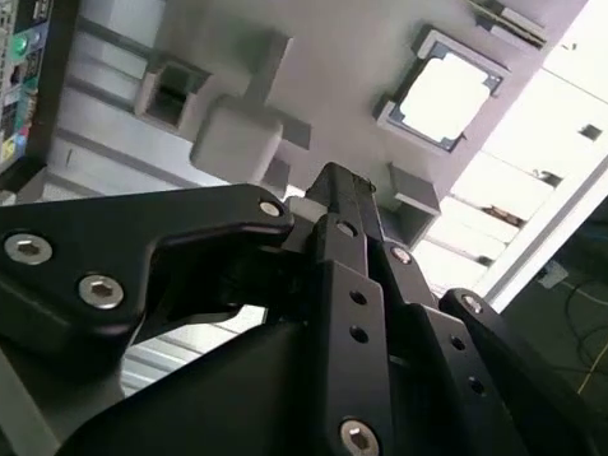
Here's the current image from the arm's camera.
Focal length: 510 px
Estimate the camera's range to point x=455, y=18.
Point x=455, y=18 sits 291 mm from the camera.
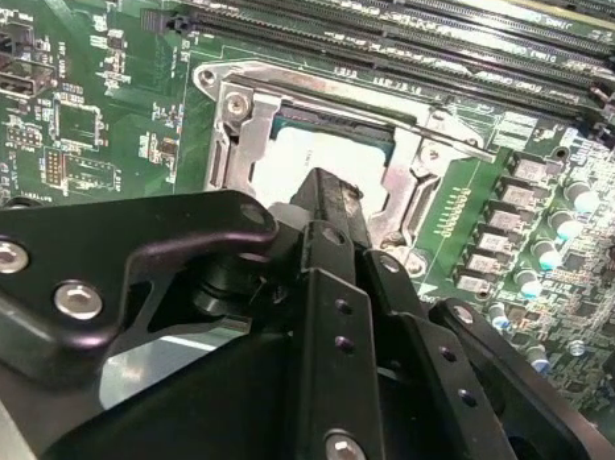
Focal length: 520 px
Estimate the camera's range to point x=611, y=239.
Point x=611, y=239 sits 205 mm from the camera.
